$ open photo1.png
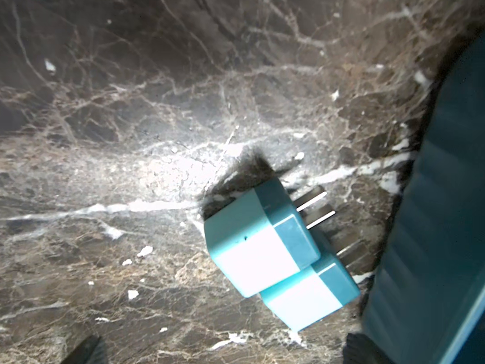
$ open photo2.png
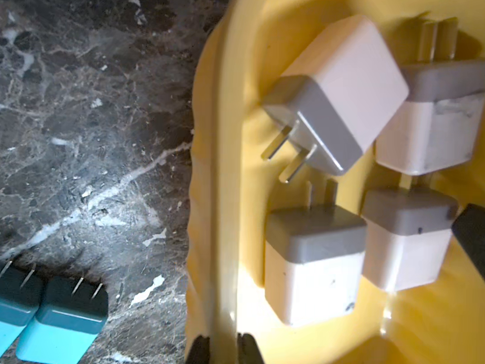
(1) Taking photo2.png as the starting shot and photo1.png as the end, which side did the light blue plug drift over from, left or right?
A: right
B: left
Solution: B
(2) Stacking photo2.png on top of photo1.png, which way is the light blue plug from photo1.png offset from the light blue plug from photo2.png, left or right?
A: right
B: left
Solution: A
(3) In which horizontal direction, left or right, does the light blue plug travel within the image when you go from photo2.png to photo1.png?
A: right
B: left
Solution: A
